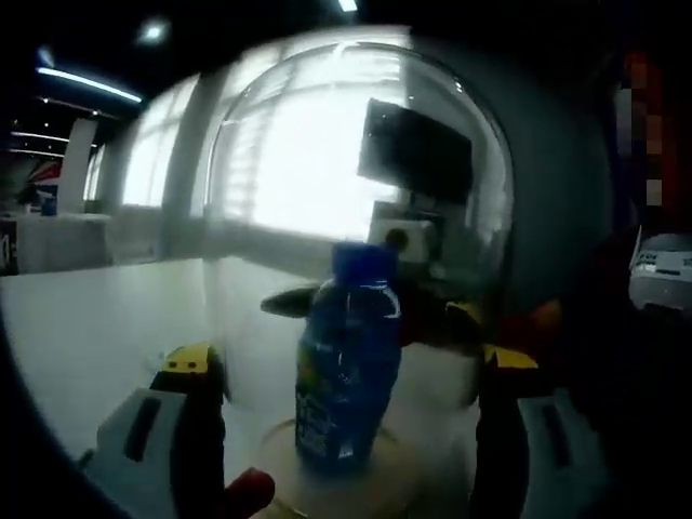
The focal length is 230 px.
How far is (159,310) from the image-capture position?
1.227 ft

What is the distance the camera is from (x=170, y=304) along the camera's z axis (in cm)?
42.5
